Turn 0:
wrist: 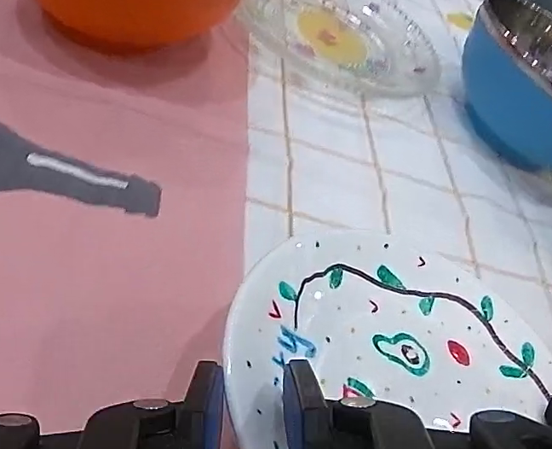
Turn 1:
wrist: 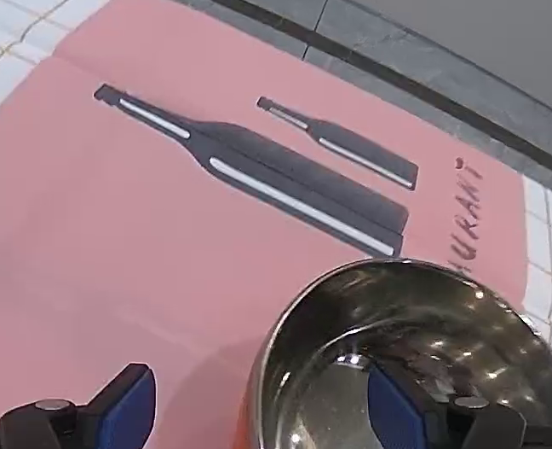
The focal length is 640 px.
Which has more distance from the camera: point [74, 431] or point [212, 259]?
point [212, 259]
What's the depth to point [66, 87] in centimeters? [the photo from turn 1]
31.6
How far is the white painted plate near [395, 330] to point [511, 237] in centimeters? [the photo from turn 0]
15.1
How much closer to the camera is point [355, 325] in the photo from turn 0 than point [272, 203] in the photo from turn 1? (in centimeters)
10.2
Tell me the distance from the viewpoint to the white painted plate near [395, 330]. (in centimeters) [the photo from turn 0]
22.0
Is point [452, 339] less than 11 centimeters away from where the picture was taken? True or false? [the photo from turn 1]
False
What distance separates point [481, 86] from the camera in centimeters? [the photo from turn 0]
35.1
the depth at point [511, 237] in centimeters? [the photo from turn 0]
33.8
